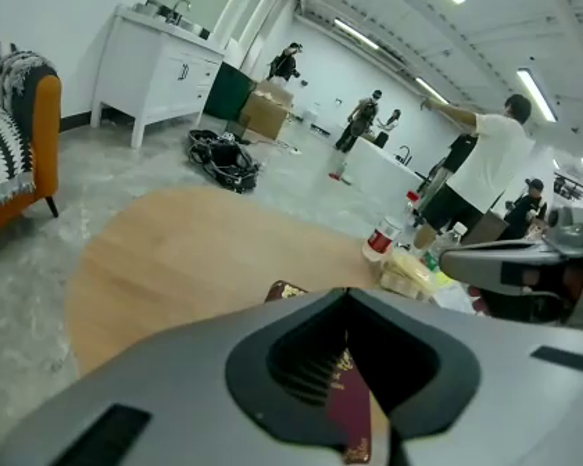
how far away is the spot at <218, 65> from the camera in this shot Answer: 164 centimeters.
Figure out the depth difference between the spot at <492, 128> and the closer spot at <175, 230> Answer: 53 centimeters.
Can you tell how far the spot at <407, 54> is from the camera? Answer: 304 centimeters.
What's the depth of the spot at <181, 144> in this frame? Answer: 158 centimeters.
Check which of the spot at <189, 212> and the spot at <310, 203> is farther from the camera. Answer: The spot at <310, 203>.
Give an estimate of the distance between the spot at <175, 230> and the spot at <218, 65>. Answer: 207 centimeters.
